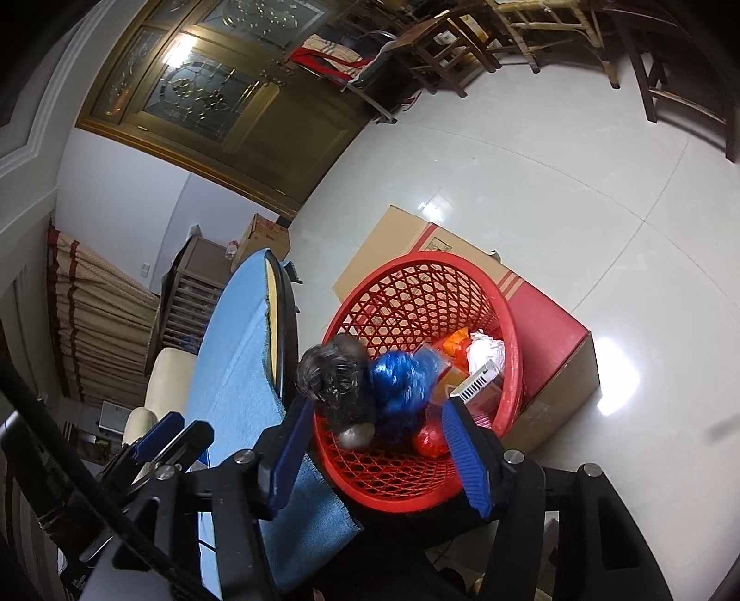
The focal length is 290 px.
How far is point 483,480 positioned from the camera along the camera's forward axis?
6.9cm

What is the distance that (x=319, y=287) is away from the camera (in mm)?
1672

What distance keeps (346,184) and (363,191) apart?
0.34 meters

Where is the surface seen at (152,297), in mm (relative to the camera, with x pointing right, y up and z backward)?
(-2381, 300, -2379)

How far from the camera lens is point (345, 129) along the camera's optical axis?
7.022 ft

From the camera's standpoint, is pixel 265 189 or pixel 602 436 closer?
pixel 602 436

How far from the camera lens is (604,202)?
582mm

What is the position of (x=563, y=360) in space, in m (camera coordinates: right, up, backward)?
(0.210, -0.039, -0.264)

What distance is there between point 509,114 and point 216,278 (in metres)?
2.30

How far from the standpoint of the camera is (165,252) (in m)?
2.22

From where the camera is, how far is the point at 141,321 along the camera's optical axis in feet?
8.05

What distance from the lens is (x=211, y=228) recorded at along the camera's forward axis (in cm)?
227.6

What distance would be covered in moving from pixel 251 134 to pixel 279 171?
0.46 m

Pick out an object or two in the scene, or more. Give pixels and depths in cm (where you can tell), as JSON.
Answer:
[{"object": "blue bag", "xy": [403, 379], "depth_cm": 28.2}, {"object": "red mesh basket", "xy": [416, 287]}, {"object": "crumpled black plastic bag", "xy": [338, 384], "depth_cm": 28.7}, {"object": "red wrapper", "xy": [430, 439], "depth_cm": 28.2}]

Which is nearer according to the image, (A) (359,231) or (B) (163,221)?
(A) (359,231)

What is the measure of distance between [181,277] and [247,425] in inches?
80.87

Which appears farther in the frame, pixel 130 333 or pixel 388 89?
pixel 130 333

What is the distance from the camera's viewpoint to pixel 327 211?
6.540 feet
